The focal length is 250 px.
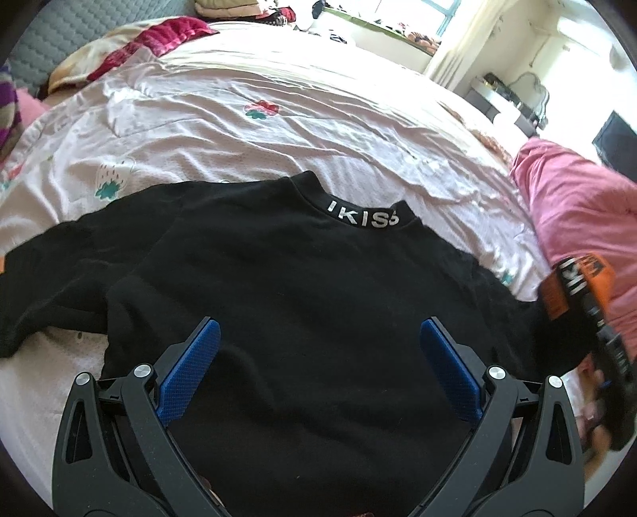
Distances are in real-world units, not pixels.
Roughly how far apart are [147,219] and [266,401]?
0.191 metres

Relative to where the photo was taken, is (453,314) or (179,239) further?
(453,314)

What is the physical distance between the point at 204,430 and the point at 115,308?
0.343 feet

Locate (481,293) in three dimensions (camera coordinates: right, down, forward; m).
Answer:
(0.222, 0.054, 0.276)

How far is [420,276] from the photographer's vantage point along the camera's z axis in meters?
0.265

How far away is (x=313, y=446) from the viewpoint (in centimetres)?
13.5

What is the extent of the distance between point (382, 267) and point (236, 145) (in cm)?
23.6

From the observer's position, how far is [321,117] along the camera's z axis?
400mm

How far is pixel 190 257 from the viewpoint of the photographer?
0.623ft

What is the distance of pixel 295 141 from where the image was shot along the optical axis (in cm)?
33.5

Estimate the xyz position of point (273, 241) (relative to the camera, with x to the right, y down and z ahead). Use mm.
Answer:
(-42, -12, 229)

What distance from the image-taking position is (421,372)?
199 mm

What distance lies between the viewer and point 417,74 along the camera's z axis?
1176 mm

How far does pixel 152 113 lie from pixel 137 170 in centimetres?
16.3

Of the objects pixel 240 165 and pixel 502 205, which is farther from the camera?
pixel 502 205

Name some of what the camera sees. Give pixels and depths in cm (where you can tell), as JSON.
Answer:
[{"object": "black sweater", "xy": [302, 302], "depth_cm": 21.0}, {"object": "pink quilt", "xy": [577, 207]}, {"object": "pale pink printed sheet", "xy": [278, 119], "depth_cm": 36.0}, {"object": "lettered collar", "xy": [360, 214], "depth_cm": 28.1}]

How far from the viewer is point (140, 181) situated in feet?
0.704

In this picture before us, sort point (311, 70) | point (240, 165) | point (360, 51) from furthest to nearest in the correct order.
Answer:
point (360, 51) > point (311, 70) > point (240, 165)
